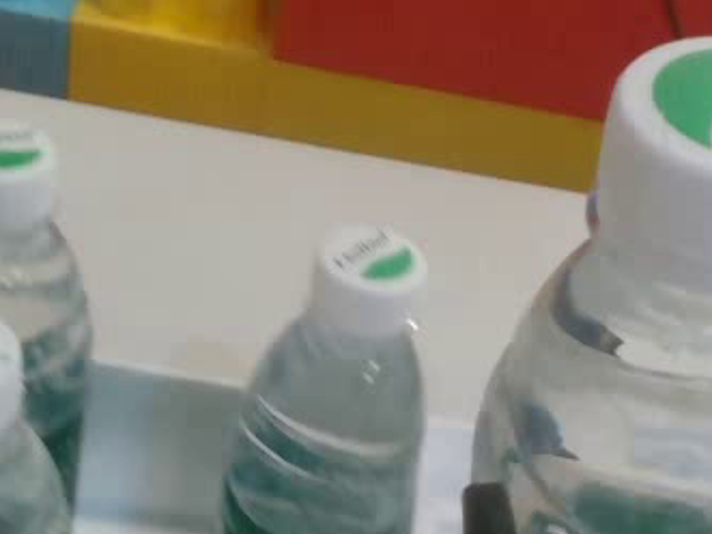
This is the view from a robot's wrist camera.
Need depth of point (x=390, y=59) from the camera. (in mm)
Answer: 1016
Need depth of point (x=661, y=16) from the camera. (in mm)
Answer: 999
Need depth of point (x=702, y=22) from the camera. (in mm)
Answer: 1004
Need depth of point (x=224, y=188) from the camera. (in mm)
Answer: 703
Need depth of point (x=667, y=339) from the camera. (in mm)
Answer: 158
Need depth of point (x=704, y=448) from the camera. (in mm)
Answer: 158
